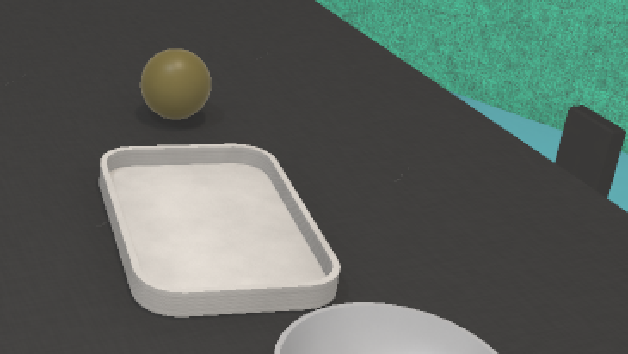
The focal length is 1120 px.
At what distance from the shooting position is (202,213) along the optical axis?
0.77m

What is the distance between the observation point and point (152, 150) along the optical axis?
81.0 centimetres

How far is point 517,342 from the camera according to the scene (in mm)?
690

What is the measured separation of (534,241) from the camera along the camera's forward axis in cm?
80.2

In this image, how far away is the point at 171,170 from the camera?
813 millimetres
